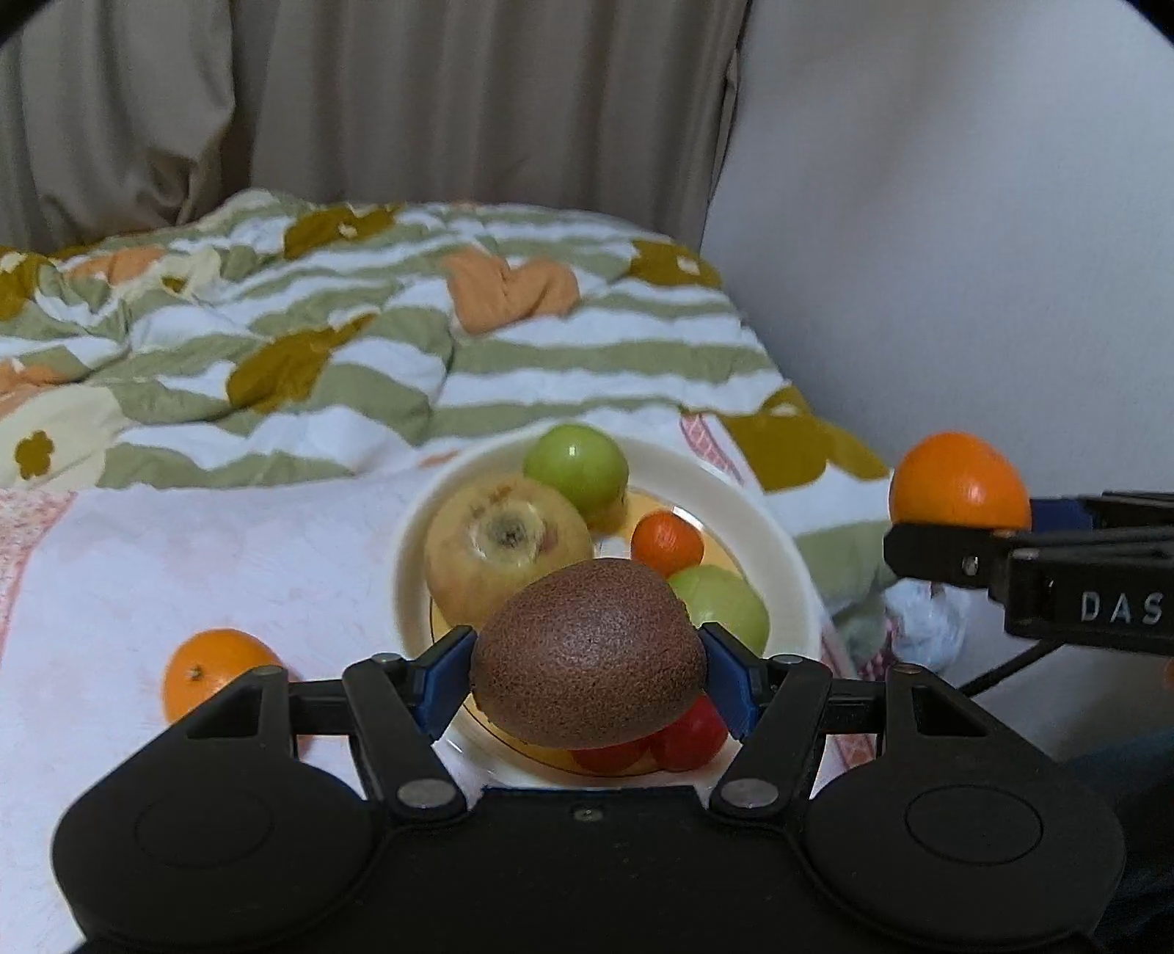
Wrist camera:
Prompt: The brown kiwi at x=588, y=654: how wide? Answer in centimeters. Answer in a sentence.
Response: From the image, the width of the brown kiwi at x=588, y=654 is estimated at 5.9 centimeters.

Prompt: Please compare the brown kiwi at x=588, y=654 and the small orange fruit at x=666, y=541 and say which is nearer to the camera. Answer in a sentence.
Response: Between the brown kiwi at x=588, y=654 and the small orange fruit at x=666, y=541, the lens is nearest to the brown kiwi.

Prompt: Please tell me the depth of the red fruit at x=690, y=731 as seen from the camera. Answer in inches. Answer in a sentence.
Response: The range from the camera to the red fruit at x=690, y=731 is 7.8 inches.

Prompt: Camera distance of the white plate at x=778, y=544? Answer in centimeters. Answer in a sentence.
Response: Looking through the camera, the white plate at x=778, y=544 is about 27.4 centimeters away.

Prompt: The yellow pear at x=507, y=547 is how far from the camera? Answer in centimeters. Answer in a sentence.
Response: From where the picture was taken, the yellow pear at x=507, y=547 is about 20.8 centimeters away.

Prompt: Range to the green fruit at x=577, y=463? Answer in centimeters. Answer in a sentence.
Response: The distance between the lens and the green fruit at x=577, y=463 is 25.8 centimeters.

